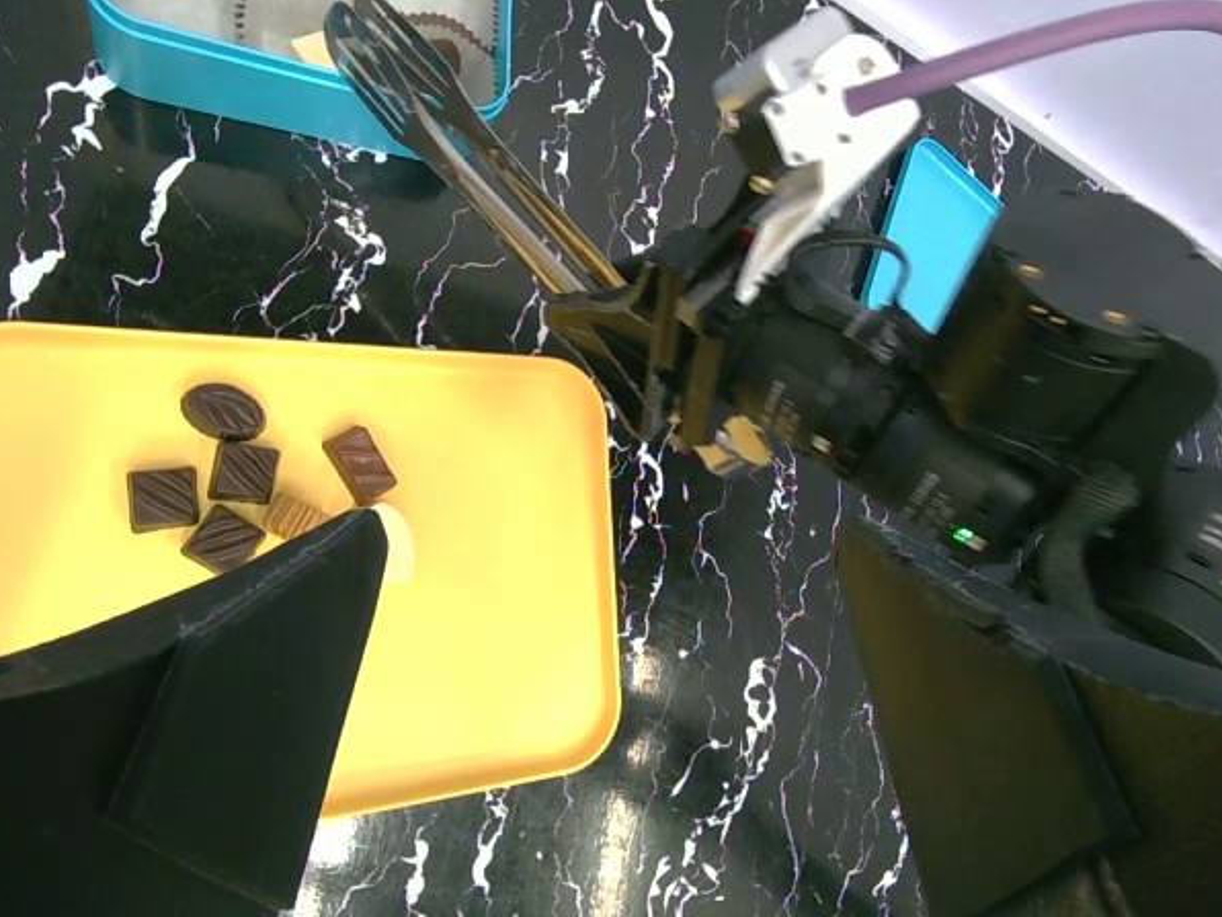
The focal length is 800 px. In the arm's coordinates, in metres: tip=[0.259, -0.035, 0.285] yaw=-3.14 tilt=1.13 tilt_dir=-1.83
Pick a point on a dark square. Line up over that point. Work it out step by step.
Dark square: pixel (245, 466)
Going straight down, the gripper lands at: (342, 565)
Error right in the image ≈ -0.049 m
Error up in the image ≈ 0.042 m
Image right, in the arm's axes = (cos(yaw), sin(yaw)) = (cos(-3.14), sin(-3.14)) = (-1.000, -0.002)
Image up, in the arm's axes = (-sin(yaw), cos(yaw)) = (0.002, -1.000)
Move = error right × image right + error up × image up = -0.049 × (-1.000, -0.002) + 0.042 × (0.002, -1.000) = (0.049, -0.042) m
New position = tip + move = (0.259, -0.035) + (0.049, -0.042) = (0.308, -0.077) m
Length of the move = √(0.049² + (-0.042)²) = 0.065 m
Lined up already (within 0.02 m)? 0.065 ≥ 0.02, so no
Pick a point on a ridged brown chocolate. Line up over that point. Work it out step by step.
Ridged brown chocolate: pixel (222, 413)
Going straight down, the gripper lands at: (342, 565)
Error right in the image ≈ -0.061 m
Error up in the image ≈ 0.065 m
Image right, in the arm's axes = (cos(yaw), sin(yaw)) = (cos(-3.14), sin(-3.14)) = (-1.000, -0.002)
Image up, in the arm's axes = (-sin(yaw), cos(yaw)) = (0.002, -1.000)
Move = error right × image right + error up × image up = -0.061 × (-1.000, -0.002) + 0.065 × (0.002, -1.000) = (0.061, -0.065) m
New position = tip + move = (0.259, -0.035) + (0.061, -0.065) = (0.320, -0.100) m
Length of the move = √(0.061² + (-0.065)²) = 0.089 m
Lined up already (within 0.02 m)? 0.089 ≥ 0.02, so no
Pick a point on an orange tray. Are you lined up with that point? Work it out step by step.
Orange tray: pixel (486, 682)
Going straight down, the gripper lands at: (342, 565)
Error right in the image ≈ 0.075 m
Error up in the image ≈ -0.058 m
Image right, in the arm's axes = (cos(yaw), sin(yaw)) = (cos(-3.14), sin(-3.14)) = (-1.000, -0.002)
Image up, in the arm's axes = (-sin(yaw), cos(yaw)) = (0.002, -1.000)
Move = error right × image right + error up × image up = 0.075 × (-1.000, -0.002) + (-0.058) × (0.002, -1.000) = (-0.075, 0.058) m
New position = tip + move = (0.259, -0.035) + (-0.075, 0.058) = (0.184, 0.023) m
Length of the move = √((-0.075)² + 0.058²) = 0.095 m
Lined up (within 0.02 m)? 0.095 ≥ 0.02, so no
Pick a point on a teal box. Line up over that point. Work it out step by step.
Teal box: pixel (158, 64)
Going straight down, the gripper lands at: (342, 565)
Error right in the image ≈ -0.102 m
Error up in the image ≈ 0.213 m
Image right, in the arm's axes = (cos(yaw), sin(yaw)) = (cos(-3.14), sin(-3.14)) = (-1.000, -0.002)
Image up, in the arm's axes = (-sin(yaw), cos(yaw)) = (0.002, -1.000)
Move = error right × image right + error up × image up = -0.102 × (-1.000, -0.002) + 0.213 × (0.002, -1.000) = (0.102, -0.213) m
New position = tip + move = (0.259, -0.035) + (0.102, -0.213) = (0.361, -0.248) m
Length of the move = √(0.102² + (-0.213)²) = 0.236 m
Lined up already (within 0.02 m)? 0.236 ≥ 0.02, so no
